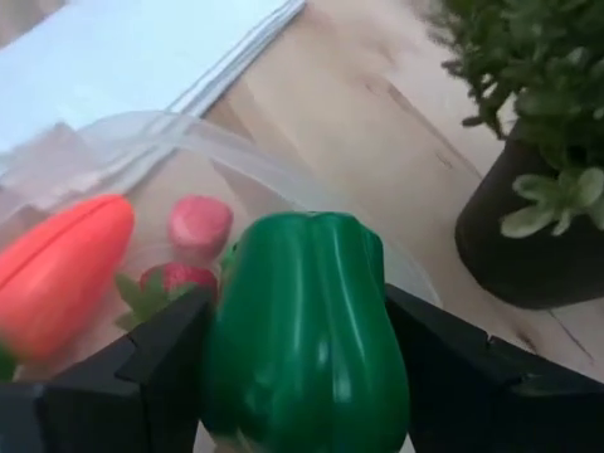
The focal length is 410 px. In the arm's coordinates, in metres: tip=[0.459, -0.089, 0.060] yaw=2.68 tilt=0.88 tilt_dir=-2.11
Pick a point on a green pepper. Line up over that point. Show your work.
Green pepper: pixel (306, 334)
Going straight down, the gripper lands at: (294, 300)
Offset right in the picture: about -0.004 m
Offset up in the picture: about -0.017 m
Picture right, in the arm's axes = (cos(yaw), sin(yaw)) = (cos(2.68), sin(2.68)) = (-0.895, 0.445)
Picture up, in the arm's axes = (-sin(yaw), cos(yaw)) = (-0.445, -0.895)
Move = offset right * picture right + offset up * picture up = -0.004 * (-0.895, 0.445) + (-0.017) * (-0.445, -0.895) = (0.011, 0.013) m
Target = tip + move = (0.459, -0.089) + (0.011, 0.013) = (0.470, -0.076) m
Distance to move = sqrt(0.011^2 + 0.013^2) = 0.017 m
Lined up already (within 0.02 m)? 0.017 < 0.02, so yes
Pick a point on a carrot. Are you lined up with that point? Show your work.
Carrot: pixel (47, 290)
Going straight down, the gripper lands at: (294, 300)
Offset right in the picture: about -0.079 m
Offset up in the picture: about 0.012 m
Picture right, in the arm's axes = (cos(yaw), sin(yaw)) = (cos(2.68), sin(2.68)) = (-0.895, 0.445)
Picture up, in the arm's axes = (-sin(yaw), cos(yaw)) = (-0.445, -0.895)
Move = offset right * picture right + offset up * picture up = -0.079 * (-0.895, 0.445) + 0.012 * (-0.445, -0.895) = (0.065, -0.046) m
Target = tip + move = (0.459, -0.089) + (0.065, -0.046) = (0.524, -0.135) m
Distance to move = sqrt(0.065^2 + (-0.046)^2) = 0.080 m
Lined up (within 0.02 m)? 0.080 >= 0.02, so no
